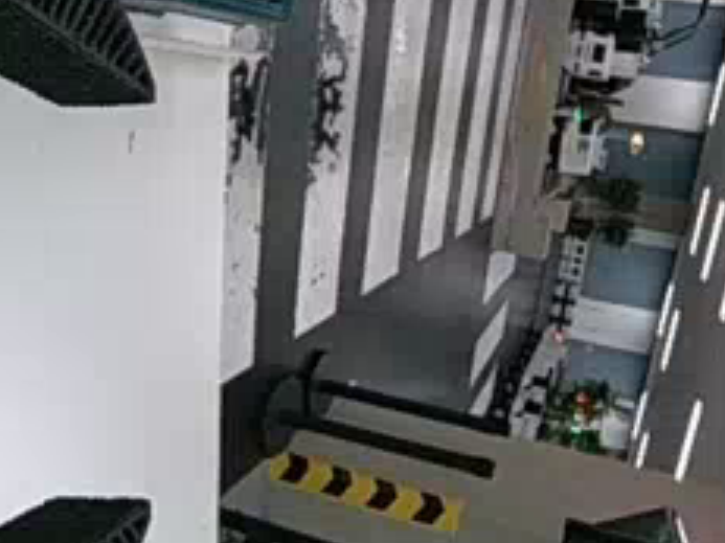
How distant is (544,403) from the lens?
34.352 feet

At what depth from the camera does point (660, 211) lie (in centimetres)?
1370.5

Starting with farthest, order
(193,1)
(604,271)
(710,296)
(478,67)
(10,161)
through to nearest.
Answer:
(604,271)
(710,296)
(478,67)
(10,161)
(193,1)

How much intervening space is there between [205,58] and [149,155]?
0.365 feet

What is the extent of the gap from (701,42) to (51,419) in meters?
14.769

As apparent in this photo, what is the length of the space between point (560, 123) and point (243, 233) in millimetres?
7239

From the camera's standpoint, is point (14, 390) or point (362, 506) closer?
point (14, 390)

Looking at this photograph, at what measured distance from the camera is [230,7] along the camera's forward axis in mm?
380

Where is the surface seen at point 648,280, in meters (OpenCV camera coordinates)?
(6.058, 0.198, 14.021)

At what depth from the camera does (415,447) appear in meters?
2.475

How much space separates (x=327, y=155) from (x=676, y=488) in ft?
6.726

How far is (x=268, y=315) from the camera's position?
2.531 m

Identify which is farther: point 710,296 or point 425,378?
point 710,296

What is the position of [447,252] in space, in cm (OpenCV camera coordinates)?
(63.5, -13.6, 501.9)

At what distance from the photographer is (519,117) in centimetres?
670.6

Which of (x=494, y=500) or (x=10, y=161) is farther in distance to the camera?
(x=494, y=500)

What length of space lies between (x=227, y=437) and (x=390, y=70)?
1.825m

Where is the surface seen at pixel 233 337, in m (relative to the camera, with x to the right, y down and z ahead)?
(-0.430, 0.225, 2.334)

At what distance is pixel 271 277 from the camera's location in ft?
8.186

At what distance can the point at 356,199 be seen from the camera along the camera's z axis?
3131mm

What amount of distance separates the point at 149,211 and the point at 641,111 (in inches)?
570.83

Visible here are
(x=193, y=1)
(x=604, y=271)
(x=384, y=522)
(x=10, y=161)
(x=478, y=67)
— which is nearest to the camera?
(x=193, y=1)

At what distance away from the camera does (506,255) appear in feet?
25.881
